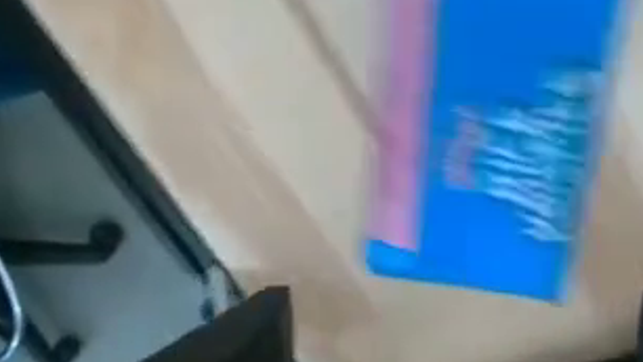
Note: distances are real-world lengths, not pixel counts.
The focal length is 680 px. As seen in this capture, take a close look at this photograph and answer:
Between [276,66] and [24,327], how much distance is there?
132.5cm

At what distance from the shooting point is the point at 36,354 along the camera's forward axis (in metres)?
1.442

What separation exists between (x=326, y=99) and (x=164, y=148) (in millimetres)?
80

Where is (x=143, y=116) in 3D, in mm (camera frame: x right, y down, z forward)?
(-73, -27, 298)

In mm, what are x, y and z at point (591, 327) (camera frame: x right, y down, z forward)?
(110, 60, 268)

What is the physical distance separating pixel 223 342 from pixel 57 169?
128.0 centimetres

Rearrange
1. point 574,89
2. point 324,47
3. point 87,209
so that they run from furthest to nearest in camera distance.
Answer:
point 87,209
point 324,47
point 574,89

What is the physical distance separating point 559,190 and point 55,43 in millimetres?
236

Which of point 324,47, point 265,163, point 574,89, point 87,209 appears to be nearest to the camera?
point 574,89

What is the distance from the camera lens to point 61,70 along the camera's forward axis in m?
0.297

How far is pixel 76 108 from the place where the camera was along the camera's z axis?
0.990 ft

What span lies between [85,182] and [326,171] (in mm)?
1080

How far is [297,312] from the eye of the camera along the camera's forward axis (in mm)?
318

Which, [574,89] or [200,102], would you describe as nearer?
[574,89]

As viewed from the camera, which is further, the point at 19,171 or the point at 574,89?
the point at 19,171

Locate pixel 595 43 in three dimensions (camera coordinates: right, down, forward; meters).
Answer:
(0.045, -0.023, 0.109)

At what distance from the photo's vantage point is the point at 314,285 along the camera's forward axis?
12.12 inches

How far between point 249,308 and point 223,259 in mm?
226

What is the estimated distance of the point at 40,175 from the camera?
1.298 metres

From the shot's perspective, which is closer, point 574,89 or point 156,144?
point 574,89

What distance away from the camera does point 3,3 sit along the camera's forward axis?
29.2 centimetres

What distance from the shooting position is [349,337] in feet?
1.034

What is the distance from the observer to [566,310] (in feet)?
0.882
